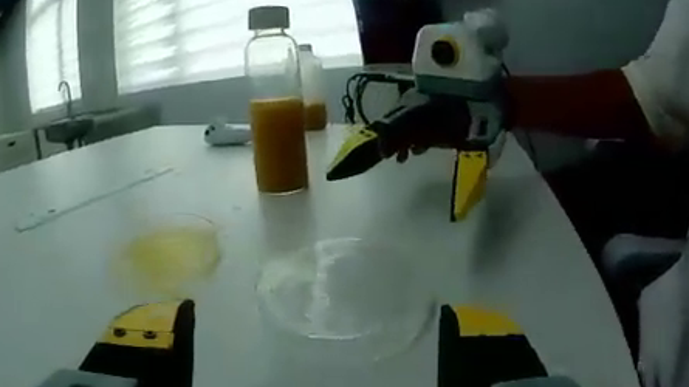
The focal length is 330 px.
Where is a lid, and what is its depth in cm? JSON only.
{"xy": [263, 17], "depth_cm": 34.1}
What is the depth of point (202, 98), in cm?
163.2
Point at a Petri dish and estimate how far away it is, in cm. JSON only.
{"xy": [347, 299], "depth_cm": 20.0}
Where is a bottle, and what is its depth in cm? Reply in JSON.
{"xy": [274, 98], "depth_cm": 36.7}
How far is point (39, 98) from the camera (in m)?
2.703
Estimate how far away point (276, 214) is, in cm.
33.9
